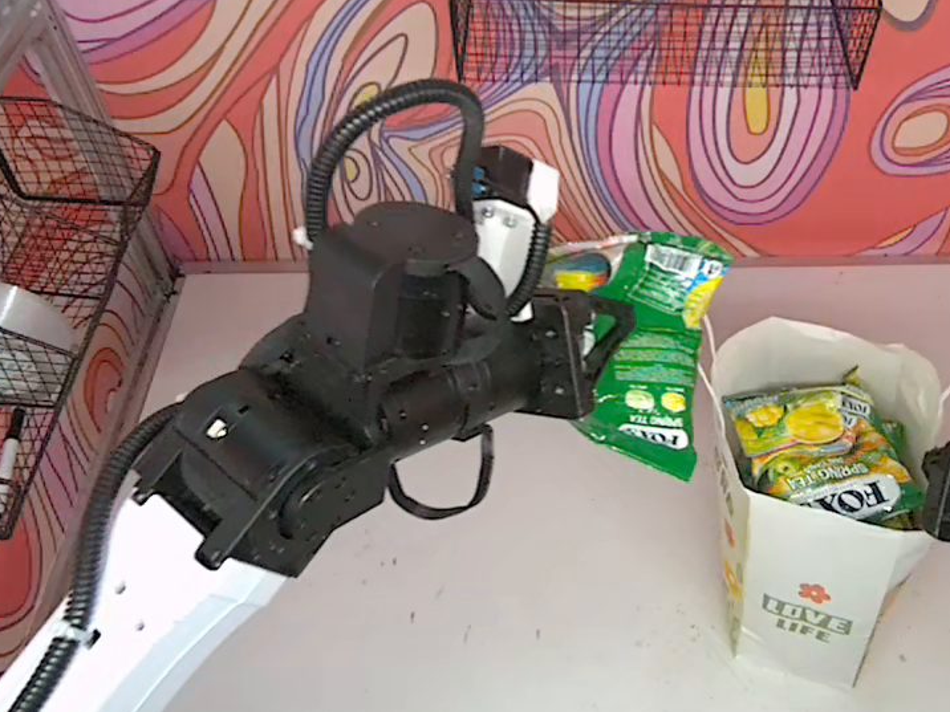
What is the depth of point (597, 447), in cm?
63.0
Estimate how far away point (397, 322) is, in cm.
42.9
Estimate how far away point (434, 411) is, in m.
0.477
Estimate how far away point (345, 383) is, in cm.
43.3
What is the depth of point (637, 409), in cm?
59.4
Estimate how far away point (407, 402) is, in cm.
46.4
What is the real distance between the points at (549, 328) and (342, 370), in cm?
12.5
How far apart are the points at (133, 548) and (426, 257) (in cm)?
17.1
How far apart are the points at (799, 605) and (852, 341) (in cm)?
22.3
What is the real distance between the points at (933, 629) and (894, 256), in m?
0.534
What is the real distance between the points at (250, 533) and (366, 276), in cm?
11.5
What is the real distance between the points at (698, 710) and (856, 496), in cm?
25.2
